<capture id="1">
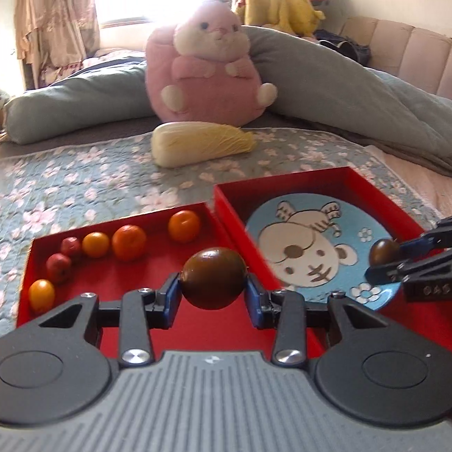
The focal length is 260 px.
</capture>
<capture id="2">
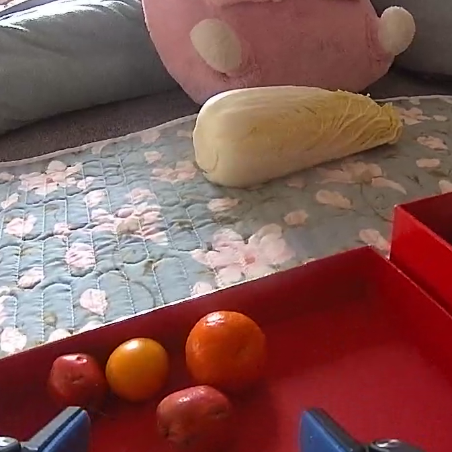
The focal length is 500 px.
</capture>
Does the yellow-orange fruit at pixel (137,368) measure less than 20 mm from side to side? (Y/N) N
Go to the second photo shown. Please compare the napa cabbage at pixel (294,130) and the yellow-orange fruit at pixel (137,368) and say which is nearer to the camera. The closer one is the yellow-orange fruit.
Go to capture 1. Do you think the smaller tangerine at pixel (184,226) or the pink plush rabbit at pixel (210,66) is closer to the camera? Closer: the smaller tangerine
